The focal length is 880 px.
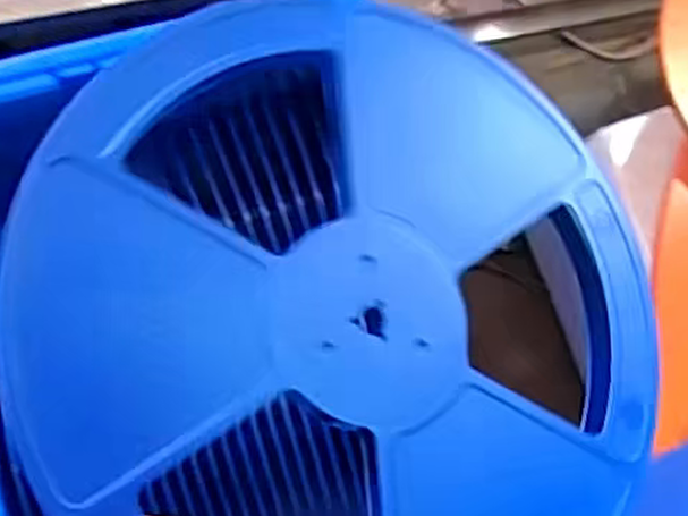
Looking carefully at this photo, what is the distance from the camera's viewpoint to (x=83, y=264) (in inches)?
14.72

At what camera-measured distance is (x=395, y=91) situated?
0.454m

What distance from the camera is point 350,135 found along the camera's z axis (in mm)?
435

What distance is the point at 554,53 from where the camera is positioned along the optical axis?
136.5 centimetres

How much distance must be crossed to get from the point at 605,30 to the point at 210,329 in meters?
1.106

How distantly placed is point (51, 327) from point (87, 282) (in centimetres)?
2.4

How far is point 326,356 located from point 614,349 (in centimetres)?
15.9

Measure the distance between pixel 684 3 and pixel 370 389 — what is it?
553mm

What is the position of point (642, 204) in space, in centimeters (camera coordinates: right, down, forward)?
(30.0, -5.2, 90.3)

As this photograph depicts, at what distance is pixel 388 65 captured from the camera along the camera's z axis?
456 mm

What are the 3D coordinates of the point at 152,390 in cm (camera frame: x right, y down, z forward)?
(-8.4, 5.8, 37.8)

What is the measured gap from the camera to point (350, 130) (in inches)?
17.13

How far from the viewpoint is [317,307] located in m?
0.404

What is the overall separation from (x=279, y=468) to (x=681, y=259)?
517 mm

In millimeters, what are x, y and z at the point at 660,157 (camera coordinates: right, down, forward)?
(314, -98, 897)

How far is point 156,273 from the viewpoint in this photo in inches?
15.15

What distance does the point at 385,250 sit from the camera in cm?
42.4

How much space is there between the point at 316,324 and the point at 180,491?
9.7 centimetres
